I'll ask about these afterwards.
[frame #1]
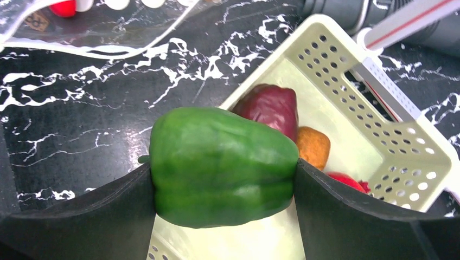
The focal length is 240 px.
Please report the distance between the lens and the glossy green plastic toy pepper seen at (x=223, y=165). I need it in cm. 11.8
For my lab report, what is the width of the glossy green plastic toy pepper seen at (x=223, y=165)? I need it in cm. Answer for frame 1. 7.9
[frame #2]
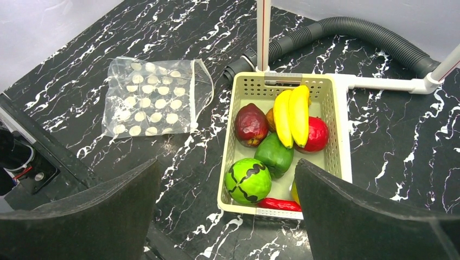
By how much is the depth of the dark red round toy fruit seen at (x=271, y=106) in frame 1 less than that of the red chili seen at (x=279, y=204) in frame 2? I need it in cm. 21.2
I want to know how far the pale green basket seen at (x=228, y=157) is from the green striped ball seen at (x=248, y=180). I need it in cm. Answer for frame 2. 8.3
